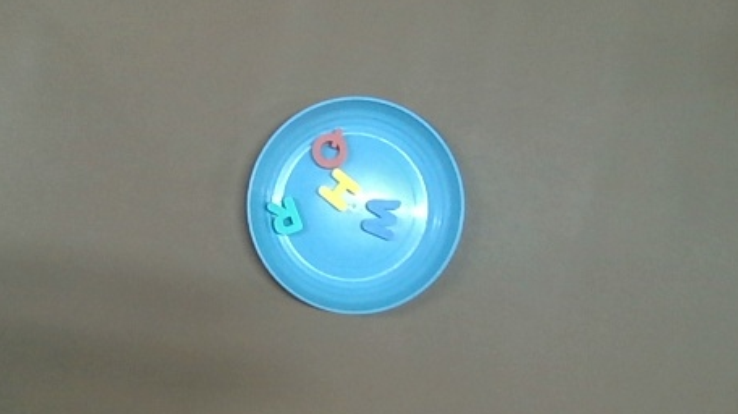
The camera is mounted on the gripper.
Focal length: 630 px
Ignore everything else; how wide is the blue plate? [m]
0.195 m
